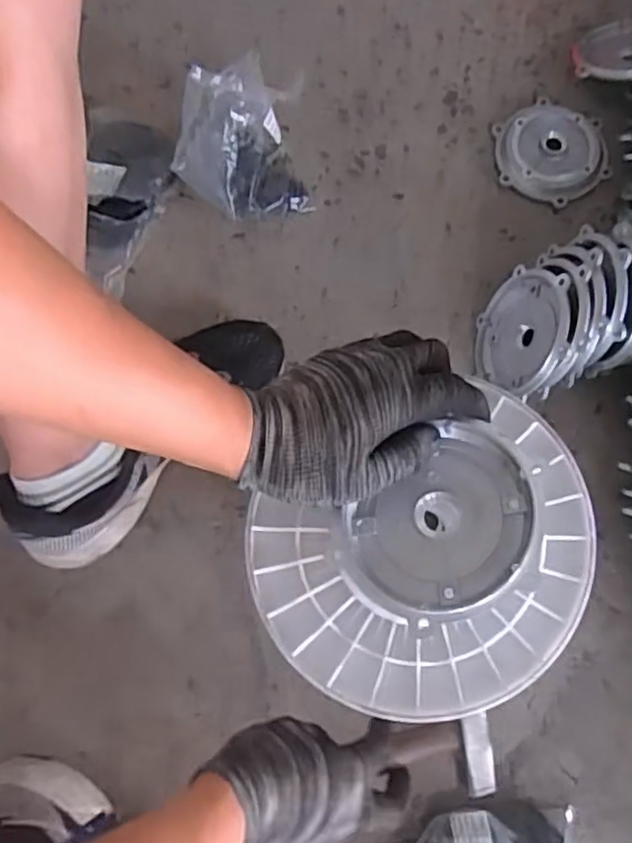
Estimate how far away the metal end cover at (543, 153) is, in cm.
76.3
